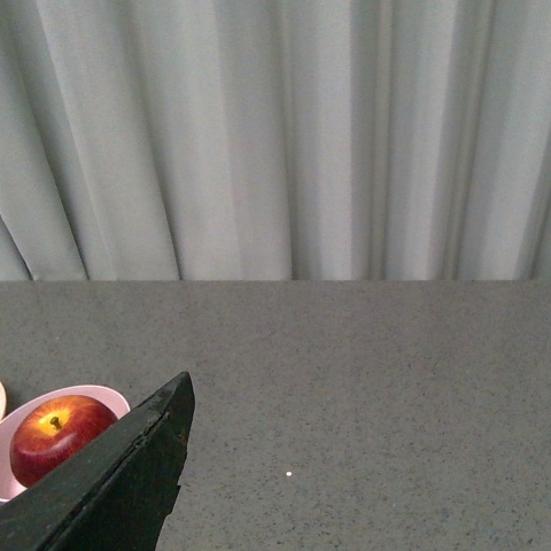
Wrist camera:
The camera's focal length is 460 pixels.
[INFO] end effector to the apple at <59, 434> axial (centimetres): 16.7
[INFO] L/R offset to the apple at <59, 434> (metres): 0.222 left
